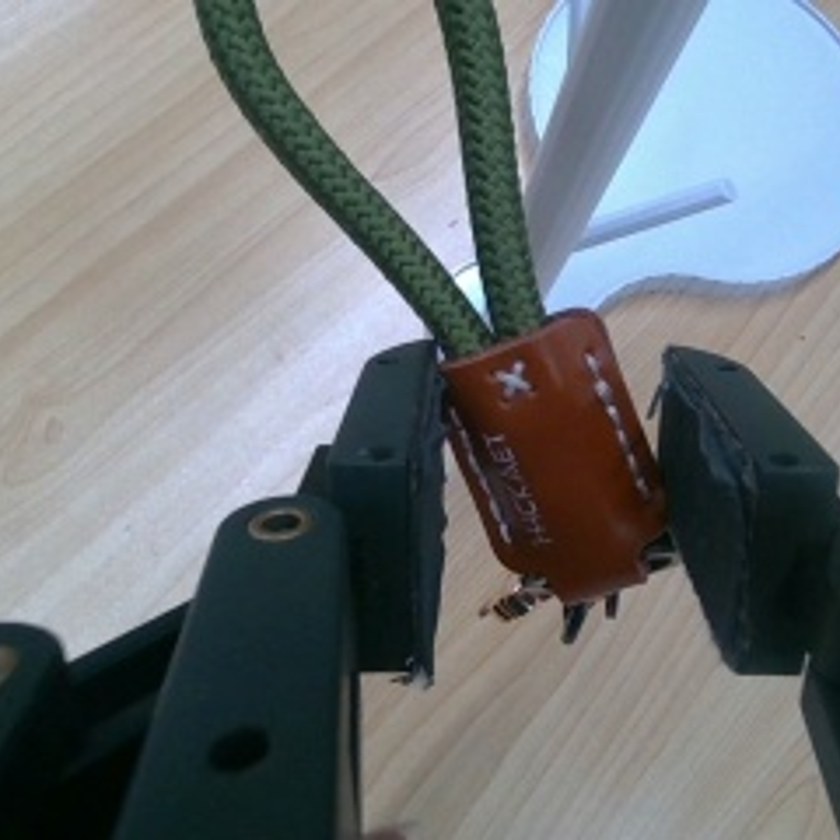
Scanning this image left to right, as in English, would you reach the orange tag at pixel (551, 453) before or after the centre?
after
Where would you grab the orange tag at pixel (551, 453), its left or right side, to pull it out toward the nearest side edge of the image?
right
